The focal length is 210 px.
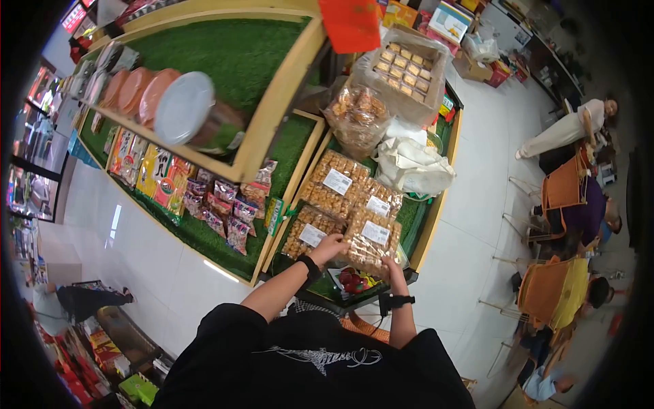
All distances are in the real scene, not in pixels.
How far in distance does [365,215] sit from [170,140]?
0.571 metres

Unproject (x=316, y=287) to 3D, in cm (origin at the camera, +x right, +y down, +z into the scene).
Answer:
(-3.2, 31.8, 71.5)

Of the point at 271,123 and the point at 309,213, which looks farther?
the point at 309,213

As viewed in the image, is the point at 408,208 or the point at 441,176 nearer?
the point at 441,176

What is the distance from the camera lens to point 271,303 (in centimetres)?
31.7

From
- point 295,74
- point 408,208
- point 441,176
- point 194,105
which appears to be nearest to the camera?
point 194,105

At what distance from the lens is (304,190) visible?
68.6 centimetres

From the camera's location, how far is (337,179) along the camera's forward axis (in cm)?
68.6

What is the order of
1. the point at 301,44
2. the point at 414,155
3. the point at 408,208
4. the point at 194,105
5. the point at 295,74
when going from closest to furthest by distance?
the point at 194,105 → the point at 301,44 → the point at 295,74 → the point at 414,155 → the point at 408,208

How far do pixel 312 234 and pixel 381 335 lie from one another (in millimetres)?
480

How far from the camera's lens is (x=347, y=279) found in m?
0.694

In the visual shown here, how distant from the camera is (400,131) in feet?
2.416

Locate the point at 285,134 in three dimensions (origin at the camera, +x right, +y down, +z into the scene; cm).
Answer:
(-13.5, -22.4, 68.3)

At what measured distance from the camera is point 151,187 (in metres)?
0.688

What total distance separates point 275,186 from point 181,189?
0.400 metres

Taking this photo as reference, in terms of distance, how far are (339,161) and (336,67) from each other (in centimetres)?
32.2

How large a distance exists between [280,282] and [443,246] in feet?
4.460

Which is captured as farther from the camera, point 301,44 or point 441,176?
point 441,176

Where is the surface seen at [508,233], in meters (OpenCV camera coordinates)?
(1.746, 0.312, 1.387)

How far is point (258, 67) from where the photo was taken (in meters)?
0.312

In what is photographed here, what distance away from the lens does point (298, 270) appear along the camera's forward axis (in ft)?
1.394

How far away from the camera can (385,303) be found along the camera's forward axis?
51.5 centimetres

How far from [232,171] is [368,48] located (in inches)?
11.81
